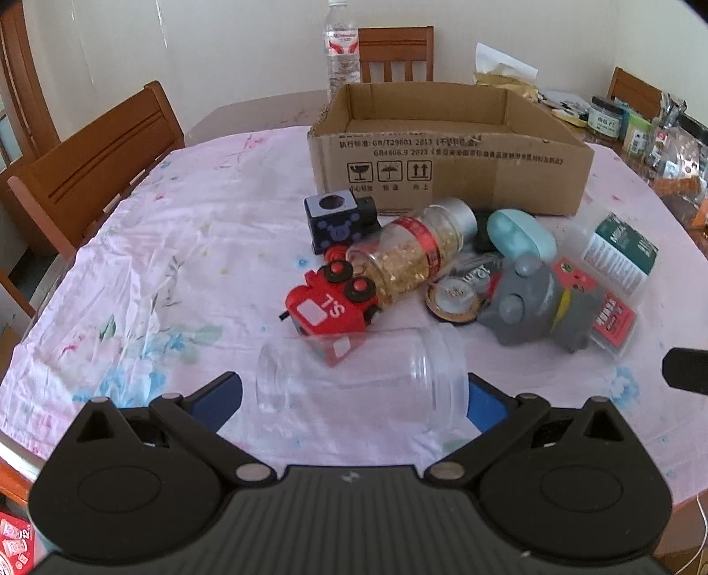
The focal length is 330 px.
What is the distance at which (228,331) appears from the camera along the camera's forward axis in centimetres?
21.0

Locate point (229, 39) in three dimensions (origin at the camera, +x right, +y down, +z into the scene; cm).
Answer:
(-49.8, -106.2, 97.7)

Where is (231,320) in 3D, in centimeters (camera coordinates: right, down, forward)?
(-8.2, 1.6, 21.6)

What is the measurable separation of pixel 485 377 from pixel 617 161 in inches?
19.01

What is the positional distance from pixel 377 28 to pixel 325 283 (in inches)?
49.40

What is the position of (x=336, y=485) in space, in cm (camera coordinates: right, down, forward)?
(-0.3, 3.6, 5.5)

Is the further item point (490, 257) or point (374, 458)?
point (490, 257)

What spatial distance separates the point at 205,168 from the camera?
0.392 meters

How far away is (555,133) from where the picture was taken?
270mm

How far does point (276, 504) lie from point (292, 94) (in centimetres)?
78.7

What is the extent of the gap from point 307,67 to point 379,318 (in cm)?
131.6

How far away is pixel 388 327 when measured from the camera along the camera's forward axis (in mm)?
203

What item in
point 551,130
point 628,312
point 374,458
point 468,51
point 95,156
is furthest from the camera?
point 468,51

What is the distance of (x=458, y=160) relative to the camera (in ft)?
0.773

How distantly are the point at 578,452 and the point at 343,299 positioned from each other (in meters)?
0.145

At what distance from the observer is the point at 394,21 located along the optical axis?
3.075 ft

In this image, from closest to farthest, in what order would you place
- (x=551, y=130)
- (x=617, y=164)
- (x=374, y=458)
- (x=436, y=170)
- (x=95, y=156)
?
(x=374, y=458), (x=436, y=170), (x=551, y=130), (x=617, y=164), (x=95, y=156)

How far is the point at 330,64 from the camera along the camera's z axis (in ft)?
1.553

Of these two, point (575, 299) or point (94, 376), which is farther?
point (94, 376)

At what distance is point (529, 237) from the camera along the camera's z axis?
20.3 cm

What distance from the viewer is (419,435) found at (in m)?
0.156

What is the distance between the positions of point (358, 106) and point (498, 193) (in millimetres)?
273

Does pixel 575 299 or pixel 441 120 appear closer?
pixel 575 299
